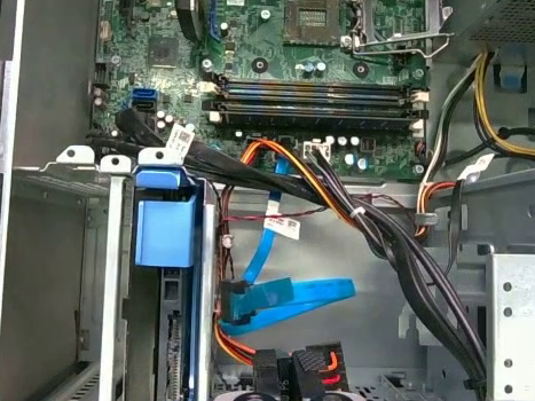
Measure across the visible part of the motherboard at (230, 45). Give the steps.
Real size ≈ 23.7 cm
Endpoints: (97, 43), (422, 49)
Size in the image = √((422 - 97)² + (49 - 43)²) = 325 px
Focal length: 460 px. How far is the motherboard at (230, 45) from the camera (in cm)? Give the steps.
Distance = focal length · real size / size in the image = 460 · 23.7 / 325 = 33.5 cm
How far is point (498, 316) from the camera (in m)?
0.180
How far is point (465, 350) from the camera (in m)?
0.211
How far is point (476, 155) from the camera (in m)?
0.342
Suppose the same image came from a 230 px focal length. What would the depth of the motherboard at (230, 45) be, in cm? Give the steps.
Distance = focal length · real size / size in the image = 230 · 23.7 / 325 = 16.8 cm
